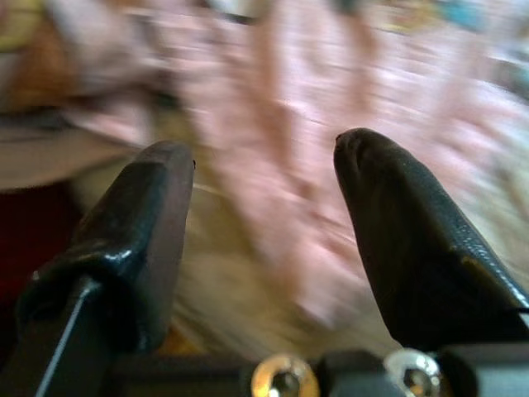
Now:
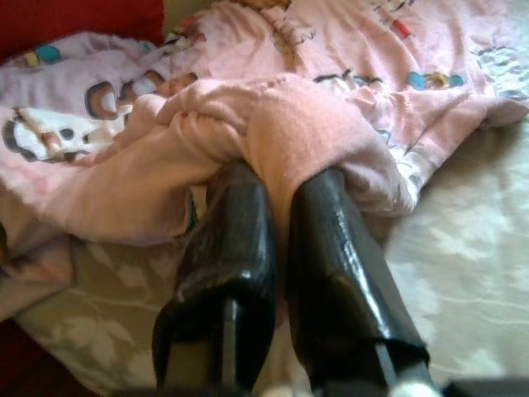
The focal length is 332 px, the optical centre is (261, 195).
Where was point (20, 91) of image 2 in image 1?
out of view
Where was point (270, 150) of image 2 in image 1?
moved
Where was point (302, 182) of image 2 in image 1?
moved
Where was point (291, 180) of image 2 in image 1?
moved
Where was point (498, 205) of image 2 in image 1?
out of view
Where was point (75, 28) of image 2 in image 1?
out of view
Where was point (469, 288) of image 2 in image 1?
out of view
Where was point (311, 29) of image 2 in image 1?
out of view
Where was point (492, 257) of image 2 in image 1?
out of view
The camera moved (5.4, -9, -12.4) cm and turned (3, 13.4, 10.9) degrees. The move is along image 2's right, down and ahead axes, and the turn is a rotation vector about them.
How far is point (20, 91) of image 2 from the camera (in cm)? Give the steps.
Same point in image 1: out of view, so can't triangulate
Depth ≈ 43.5 cm
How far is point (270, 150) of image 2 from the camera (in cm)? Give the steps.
Same point in image 1: it moved, so can't triangulate
Depth ≈ 7.7 cm
